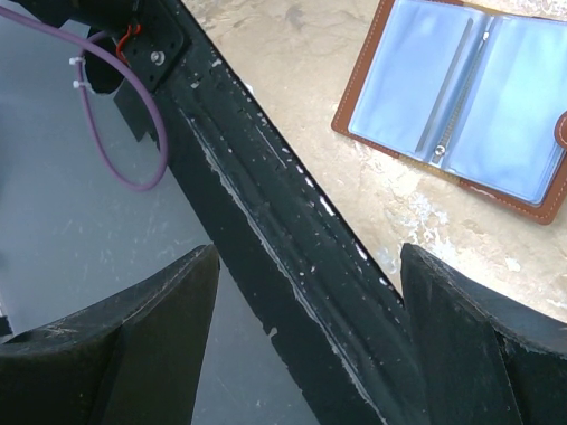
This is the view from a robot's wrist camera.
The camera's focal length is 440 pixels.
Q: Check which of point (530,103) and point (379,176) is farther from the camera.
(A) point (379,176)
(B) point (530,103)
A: (A)
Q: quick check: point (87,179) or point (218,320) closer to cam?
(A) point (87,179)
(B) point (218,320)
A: (B)
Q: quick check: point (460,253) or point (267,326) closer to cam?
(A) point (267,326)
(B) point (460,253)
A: (B)
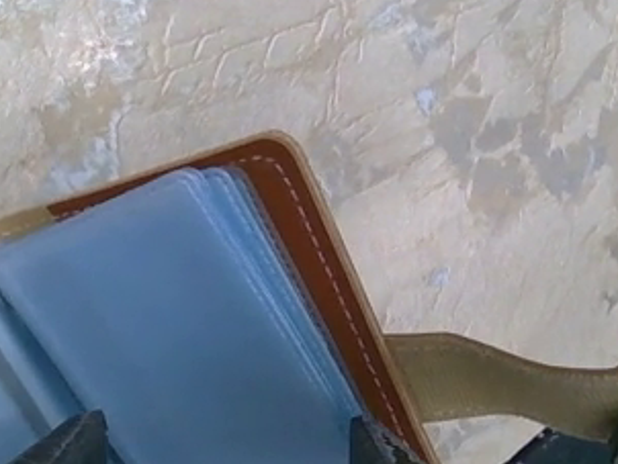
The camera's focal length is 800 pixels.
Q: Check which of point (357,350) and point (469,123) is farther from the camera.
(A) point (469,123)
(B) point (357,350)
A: (A)
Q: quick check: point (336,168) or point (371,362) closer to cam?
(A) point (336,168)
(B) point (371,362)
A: (B)
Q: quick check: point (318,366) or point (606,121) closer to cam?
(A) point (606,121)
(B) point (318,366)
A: (B)
